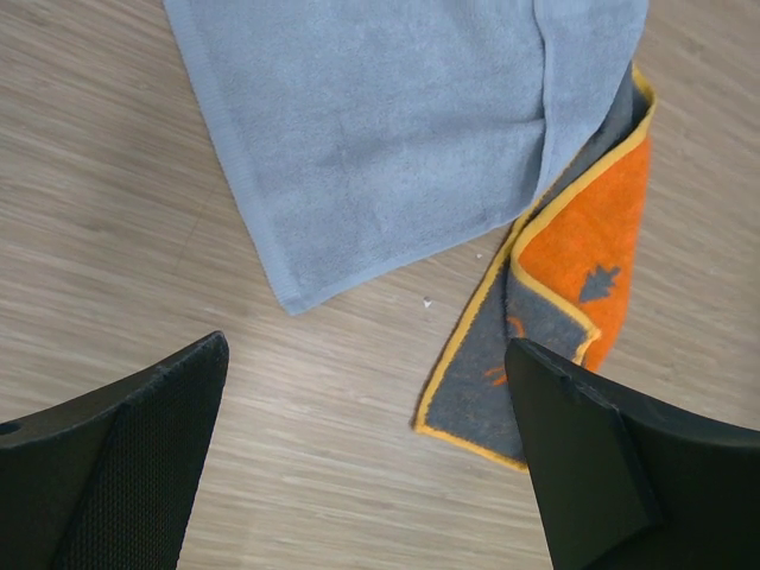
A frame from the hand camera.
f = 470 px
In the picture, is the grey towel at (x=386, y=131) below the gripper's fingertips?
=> no
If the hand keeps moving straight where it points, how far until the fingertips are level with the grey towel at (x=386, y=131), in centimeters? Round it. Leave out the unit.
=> 20
